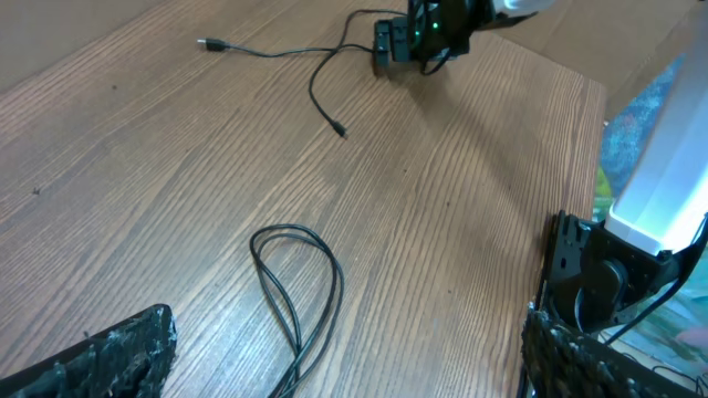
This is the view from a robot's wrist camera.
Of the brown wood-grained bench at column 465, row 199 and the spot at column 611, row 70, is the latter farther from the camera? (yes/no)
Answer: Yes.
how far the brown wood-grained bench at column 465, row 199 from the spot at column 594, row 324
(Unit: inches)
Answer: ~9 inches.
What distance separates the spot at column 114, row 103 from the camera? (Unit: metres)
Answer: ~0.50 metres.
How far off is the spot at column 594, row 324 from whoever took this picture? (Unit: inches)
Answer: ~15 inches.
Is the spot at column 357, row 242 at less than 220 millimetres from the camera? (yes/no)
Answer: No.
